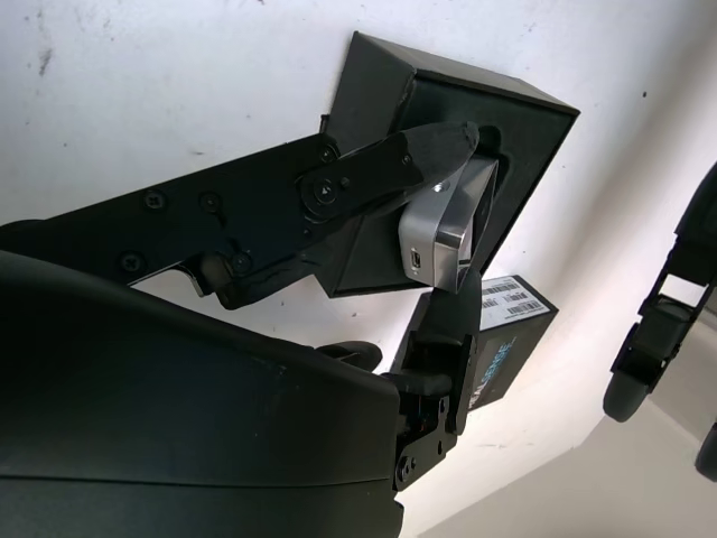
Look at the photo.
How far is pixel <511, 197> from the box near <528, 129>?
3.1 centimeters

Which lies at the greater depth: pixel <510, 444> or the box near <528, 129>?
pixel <510, 444>

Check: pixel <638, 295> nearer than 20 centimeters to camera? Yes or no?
no

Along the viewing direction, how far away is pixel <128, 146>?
13.9 centimeters

